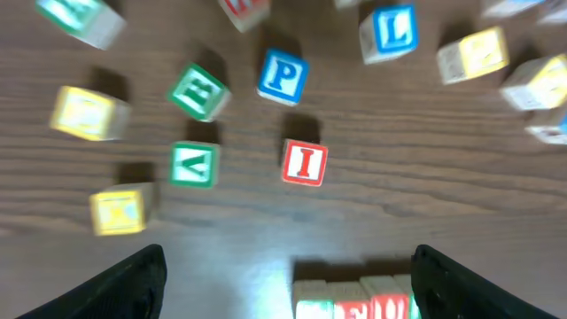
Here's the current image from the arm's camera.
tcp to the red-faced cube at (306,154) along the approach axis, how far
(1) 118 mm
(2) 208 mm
(1) 118 mm
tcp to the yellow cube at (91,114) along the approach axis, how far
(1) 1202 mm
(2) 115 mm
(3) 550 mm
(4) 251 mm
(2) 115 mm
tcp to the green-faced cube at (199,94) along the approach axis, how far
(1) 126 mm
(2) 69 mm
(1) 126 mm
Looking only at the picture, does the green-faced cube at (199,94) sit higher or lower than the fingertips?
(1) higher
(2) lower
(1) higher
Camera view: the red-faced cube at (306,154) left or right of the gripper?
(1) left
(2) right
(2) right
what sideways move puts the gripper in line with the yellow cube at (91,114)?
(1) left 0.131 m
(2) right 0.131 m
(1) left 0.131 m
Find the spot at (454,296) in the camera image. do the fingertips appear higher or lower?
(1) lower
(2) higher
(2) higher
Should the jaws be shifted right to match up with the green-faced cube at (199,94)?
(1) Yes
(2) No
(2) No
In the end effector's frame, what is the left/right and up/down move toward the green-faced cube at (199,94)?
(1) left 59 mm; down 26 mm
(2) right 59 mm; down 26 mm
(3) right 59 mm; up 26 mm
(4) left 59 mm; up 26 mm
(4) left 59 mm; up 26 mm
